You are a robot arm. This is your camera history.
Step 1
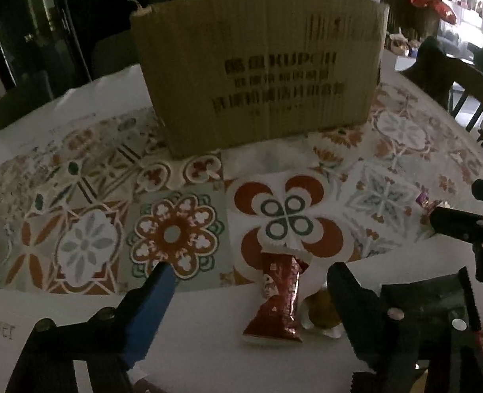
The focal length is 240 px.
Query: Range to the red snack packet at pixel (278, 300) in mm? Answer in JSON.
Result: {"answer_mm": 127}
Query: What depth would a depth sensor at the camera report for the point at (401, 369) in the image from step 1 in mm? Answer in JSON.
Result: {"answer_mm": 42}
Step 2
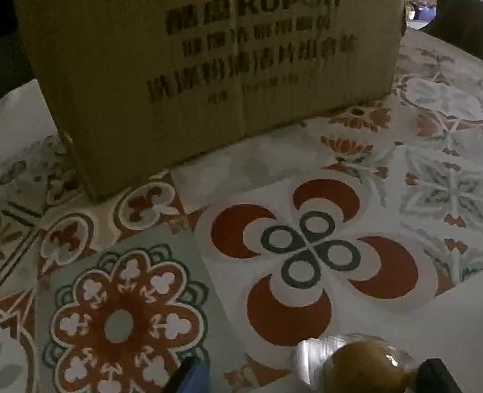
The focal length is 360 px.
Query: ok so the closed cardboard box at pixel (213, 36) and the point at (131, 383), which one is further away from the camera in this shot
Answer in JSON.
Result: {"answer": "closed cardboard box at pixel (213, 36)"}
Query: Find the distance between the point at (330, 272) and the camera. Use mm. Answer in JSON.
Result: {"answer_mm": 141}
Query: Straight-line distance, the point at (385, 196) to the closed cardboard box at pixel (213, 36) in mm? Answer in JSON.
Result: {"answer_mm": 123}
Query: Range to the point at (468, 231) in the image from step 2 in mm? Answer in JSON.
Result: {"answer_mm": 146}
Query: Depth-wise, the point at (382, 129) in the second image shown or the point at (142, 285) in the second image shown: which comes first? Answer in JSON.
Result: {"answer": "point at (142, 285) in the second image shown"}
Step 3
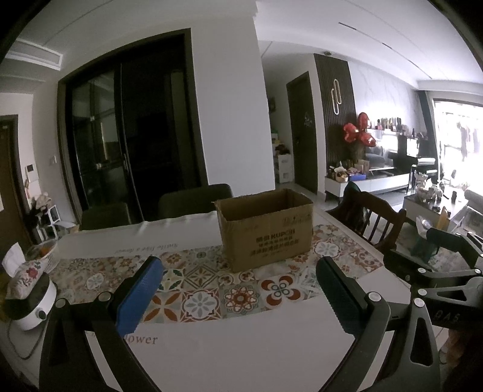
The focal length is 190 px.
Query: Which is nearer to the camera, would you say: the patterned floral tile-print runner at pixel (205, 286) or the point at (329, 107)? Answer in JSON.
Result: {"answer": "patterned floral tile-print runner at pixel (205, 286)"}
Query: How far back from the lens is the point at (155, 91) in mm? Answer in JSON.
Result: {"answer_mm": 1345}
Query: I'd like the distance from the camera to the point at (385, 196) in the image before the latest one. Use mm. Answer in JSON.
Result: {"answer_mm": 172}
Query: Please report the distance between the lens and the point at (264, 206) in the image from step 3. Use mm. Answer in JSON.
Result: {"answer_mm": 561}
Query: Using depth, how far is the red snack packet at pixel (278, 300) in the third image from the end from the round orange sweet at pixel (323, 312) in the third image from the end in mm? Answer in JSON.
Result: {"answer_mm": 28}
